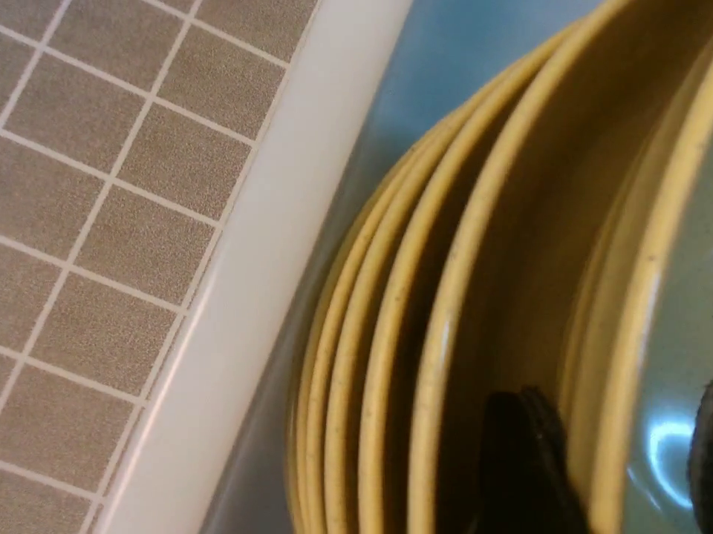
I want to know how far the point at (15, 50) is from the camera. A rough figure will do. 0.30 metres
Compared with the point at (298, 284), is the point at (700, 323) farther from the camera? yes
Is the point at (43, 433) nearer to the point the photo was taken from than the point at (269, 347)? no
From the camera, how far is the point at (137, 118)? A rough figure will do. 0.31 metres
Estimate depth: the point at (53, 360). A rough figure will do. 0.28 metres
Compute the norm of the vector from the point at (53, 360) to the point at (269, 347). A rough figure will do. 0.18 metres
